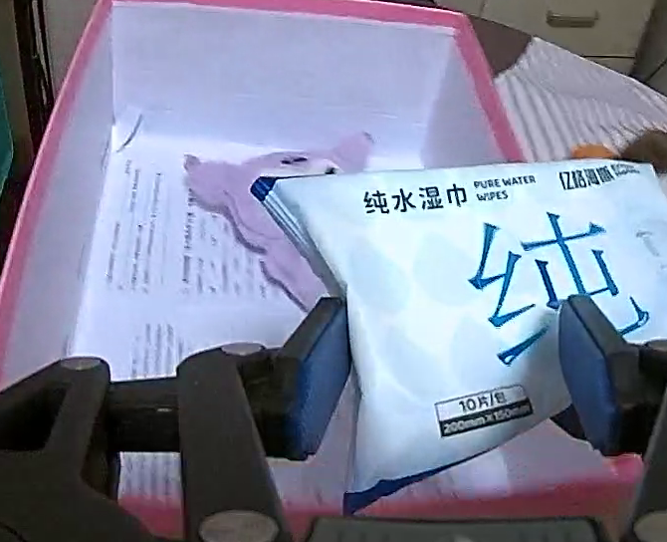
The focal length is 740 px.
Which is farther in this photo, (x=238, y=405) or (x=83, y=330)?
(x=83, y=330)

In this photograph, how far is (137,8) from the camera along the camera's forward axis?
0.381 metres

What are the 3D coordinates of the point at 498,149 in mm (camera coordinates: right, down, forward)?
(77, -56, 339)

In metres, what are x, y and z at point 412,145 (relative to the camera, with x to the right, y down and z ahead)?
(0.049, -0.079, 0.461)

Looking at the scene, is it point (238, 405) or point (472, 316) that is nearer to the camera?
point (238, 405)

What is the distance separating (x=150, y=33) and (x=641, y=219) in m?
0.304

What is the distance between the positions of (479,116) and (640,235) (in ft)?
0.642

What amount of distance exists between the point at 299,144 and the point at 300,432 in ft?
1.185

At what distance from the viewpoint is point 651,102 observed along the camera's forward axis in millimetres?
618

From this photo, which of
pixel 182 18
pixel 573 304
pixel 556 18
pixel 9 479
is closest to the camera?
pixel 9 479

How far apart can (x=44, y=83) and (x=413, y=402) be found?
44.36 inches

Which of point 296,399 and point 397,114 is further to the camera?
point 397,114

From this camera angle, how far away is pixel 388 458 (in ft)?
0.475

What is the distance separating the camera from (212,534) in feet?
0.220

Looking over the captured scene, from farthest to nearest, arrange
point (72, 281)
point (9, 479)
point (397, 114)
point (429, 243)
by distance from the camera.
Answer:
point (397, 114), point (72, 281), point (429, 243), point (9, 479)

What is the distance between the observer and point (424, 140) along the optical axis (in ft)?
1.499

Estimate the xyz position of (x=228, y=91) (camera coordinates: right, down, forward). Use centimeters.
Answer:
(-6.3, -10.3, 42.5)

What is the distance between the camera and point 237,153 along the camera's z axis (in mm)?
451

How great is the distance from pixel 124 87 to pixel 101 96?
0.036m

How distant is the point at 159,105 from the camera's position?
430 millimetres

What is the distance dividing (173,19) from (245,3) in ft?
0.137

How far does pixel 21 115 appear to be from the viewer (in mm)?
1205

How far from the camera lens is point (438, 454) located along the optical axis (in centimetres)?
14.6
